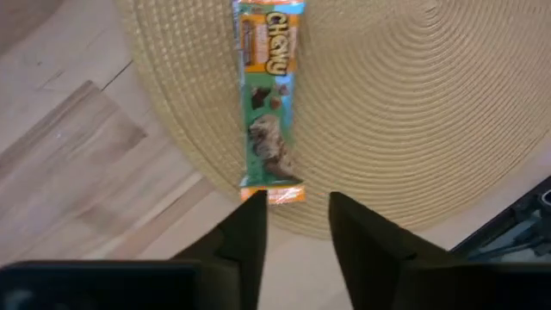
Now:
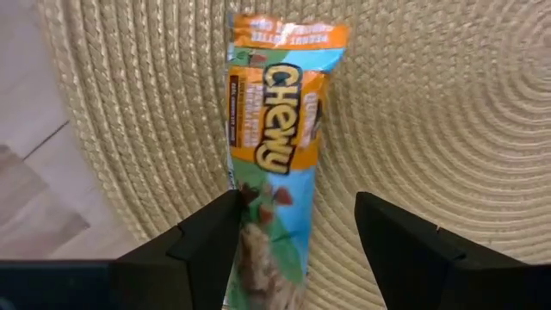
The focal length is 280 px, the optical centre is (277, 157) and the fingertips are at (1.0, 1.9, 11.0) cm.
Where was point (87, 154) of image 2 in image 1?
[145, 83]
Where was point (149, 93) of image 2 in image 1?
[185, 38]
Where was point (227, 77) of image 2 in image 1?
[240, 23]
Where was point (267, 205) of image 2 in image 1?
[277, 96]
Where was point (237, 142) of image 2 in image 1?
[252, 62]
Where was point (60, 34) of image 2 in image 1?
[128, 1]
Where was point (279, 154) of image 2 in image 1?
[281, 64]
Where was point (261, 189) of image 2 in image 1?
[271, 87]
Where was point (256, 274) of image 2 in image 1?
[270, 147]
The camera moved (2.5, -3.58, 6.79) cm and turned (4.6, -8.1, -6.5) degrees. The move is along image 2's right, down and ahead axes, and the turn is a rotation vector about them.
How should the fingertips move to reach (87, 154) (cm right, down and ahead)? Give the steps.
In image 1: (145, 83)
Lens distortion: small
With the camera's turn undone = (145, 83) rotated by (-4.6, 8.1, 6.5) degrees = (200, 98)
Disparity in x = 200 - 87 = 113 px
Pixels from centre = 200 - 277 = -77 px
Depth = (focal length * move right - pixels from centre * move ahead) / disparity = (280 * 2.5 - (-77) * 6.79) / 113 = (700 - (-522.83)) / 113 = 1222.83 / 113 = 10.8 cm
Right of the camera = (x - centre x) * depth / focal length = (87 - 277) * 10.8 / 280 = -7.3 cm
Down from the camera = (y - centre y) * depth / focal length = (154 - 157) * 10.8 / 280 = -0.1 cm
From the fingertips = (right, down, depth) - fingertips = (-7.3, -0.1, 10.8) - (1.0, 1.9, 11.0) = (-8.3, -2.0, -0.2) cm
Between the fingers? no
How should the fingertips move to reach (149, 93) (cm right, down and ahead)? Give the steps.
In image 1: (185, 38)
Lens distortion: small
With the camera's turn undone = (185, 38) rotated by (-4.6, 8.1, 6.5) degrees = (241, 60)
Disparity in x = 241 - 149 = 92 px
Pixels from centre = 241 - 277 = -36 px
Depth = (focal length * move right - pixels from centre * move ahead) / disparity = (280 * 2.5 - (-36) * 6.79) / 92 = (700 - (-244.44)) / 92 = 944.44 / 92 = 10.3 cm
Right of the camera = (x - centre x) * depth / focal length = (149 - 277) * 10.3 / 280 = -4.7 cm
Down from the camera = (y - centre y) * depth / focal length = (93 - 157) * 10.3 / 280 = -2.4 cm
From the fingertips = (right, down, depth) - fingertips = (-4.7, -2.4, 10.3) - (1.0, 1.9, 11.0) = (-5.7, -4.3, -0.7) cm
Between the fingers? no
